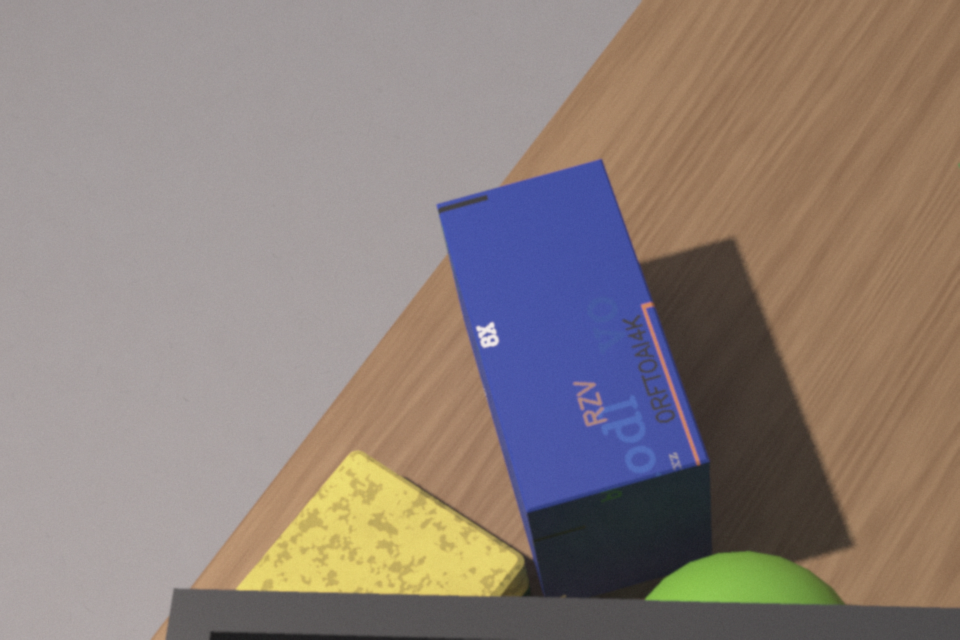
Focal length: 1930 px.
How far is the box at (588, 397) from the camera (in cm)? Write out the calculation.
Physical size ≈ 14.1 cm
Edge pixels: (525, 180), (642, 581)
Apparent size = √((642 - 525)² + (581 - 180)²) = 418 px
Depth = focal length · physical size / apparent size = 1930 · 14.1 / 418 = 65.1 cm
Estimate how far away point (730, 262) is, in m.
0.719
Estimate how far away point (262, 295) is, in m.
1.795
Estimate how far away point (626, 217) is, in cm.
73.5
